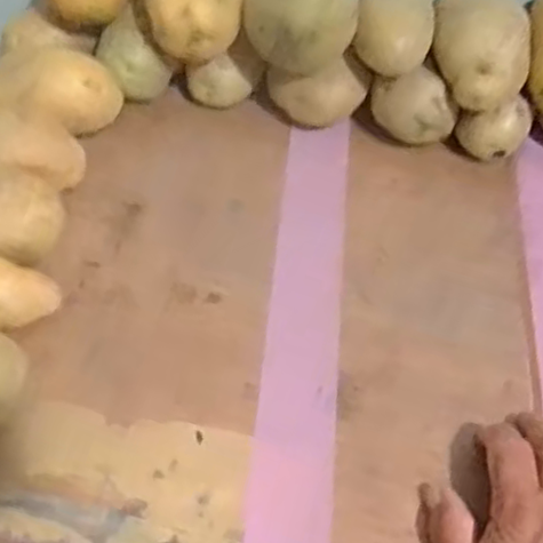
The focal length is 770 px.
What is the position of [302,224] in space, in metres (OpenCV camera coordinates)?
(0.021, -0.033, 0.547)

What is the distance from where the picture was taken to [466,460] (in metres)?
0.442

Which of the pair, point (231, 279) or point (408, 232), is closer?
point (231, 279)

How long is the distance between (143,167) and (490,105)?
0.251m

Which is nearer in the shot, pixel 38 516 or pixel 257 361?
pixel 38 516

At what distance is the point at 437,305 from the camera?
1.700 ft

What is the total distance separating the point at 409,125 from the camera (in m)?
0.585

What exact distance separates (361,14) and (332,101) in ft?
0.209

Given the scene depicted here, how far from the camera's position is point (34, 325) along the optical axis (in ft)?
1.499

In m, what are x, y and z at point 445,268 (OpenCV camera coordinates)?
(0.118, -0.002, 0.540)

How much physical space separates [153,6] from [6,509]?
0.352m

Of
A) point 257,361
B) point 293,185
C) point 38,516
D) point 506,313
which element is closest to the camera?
point 38,516

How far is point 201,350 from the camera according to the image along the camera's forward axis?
46.6 centimetres

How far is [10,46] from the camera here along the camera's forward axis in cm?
57.5

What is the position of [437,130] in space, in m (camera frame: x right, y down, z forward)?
(0.122, -0.104, 0.584)

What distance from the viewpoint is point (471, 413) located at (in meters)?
0.464

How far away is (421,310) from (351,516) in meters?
0.156

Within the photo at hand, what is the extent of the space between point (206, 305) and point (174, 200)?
9.5 centimetres

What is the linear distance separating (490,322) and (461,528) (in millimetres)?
160

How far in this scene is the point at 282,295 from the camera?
1.652ft

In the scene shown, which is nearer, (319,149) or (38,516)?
(38,516)

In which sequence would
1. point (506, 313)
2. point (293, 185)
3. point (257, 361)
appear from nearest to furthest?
point (257, 361)
point (506, 313)
point (293, 185)

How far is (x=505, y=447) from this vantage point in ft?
1.351
